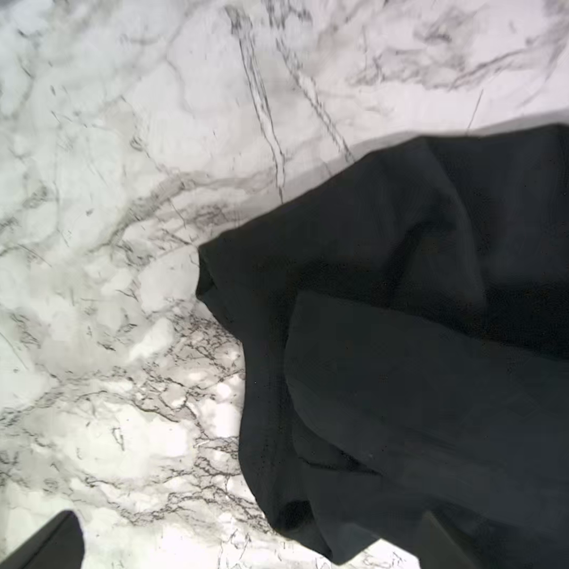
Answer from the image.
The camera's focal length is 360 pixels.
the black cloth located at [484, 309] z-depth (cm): 18.2
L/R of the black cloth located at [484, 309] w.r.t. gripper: right
